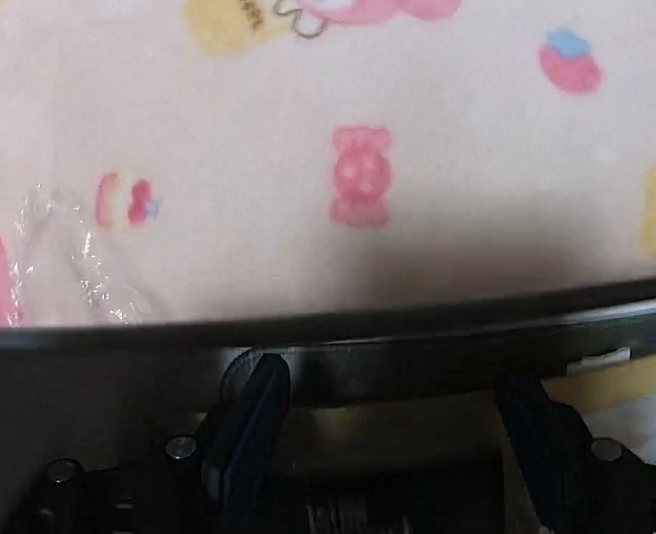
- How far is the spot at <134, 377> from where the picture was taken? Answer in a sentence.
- The distance between the lens and the spot at <134, 377> is 12.8cm.
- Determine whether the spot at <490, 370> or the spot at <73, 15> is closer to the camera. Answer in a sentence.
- Comparing how far the spot at <490, 370> and the spot at <73, 15> are from the camera, the nearer is the spot at <490, 370>.
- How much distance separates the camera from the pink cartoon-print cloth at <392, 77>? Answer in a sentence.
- Looking through the camera, the pink cartoon-print cloth at <392, 77> is about 13.3cm away.
